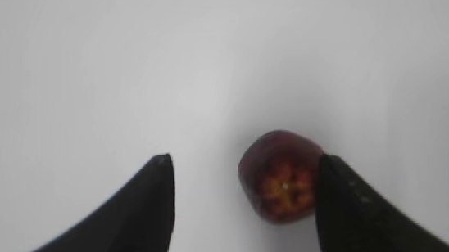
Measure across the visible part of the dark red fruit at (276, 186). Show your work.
Actual size ≈ 6.8 cm
Opposite edges: (270, 220), (286, 131)
Size in the image = sqrt((286 - 270)^2 + (220 - 131)^2) = 90 px
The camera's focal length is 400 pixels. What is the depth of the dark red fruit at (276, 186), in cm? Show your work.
Depth = focal length * actual size / size in the image = 400 * 6.8 / 90 = 30.2 cm
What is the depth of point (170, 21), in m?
0.38
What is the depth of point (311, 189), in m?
0.28
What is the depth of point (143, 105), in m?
0.37
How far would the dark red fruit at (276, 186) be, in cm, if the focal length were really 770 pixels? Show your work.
Depth = focal length * actual size / size in the image = 770 * 6.8 / 90 = 58.2 cm
